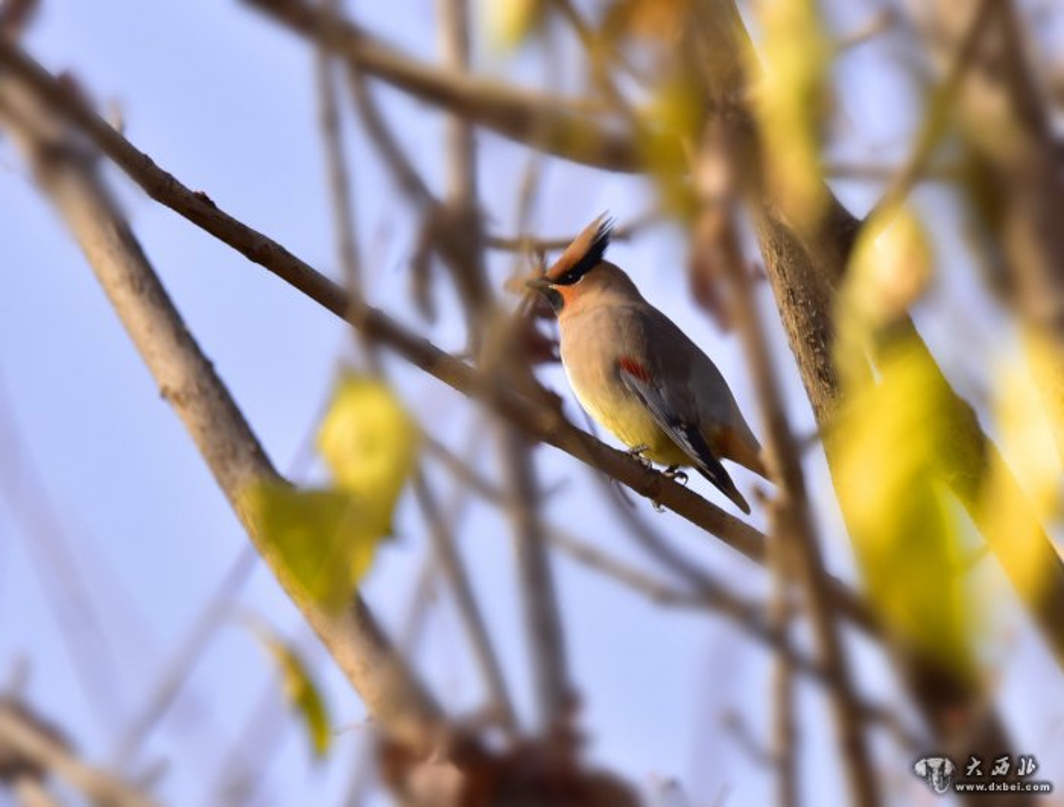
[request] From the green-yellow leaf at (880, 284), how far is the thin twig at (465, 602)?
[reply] 284 mm.
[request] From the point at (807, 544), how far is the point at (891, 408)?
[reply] 64 mm.
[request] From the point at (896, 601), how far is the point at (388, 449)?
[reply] 211 mm.
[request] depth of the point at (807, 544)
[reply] 842 mm.
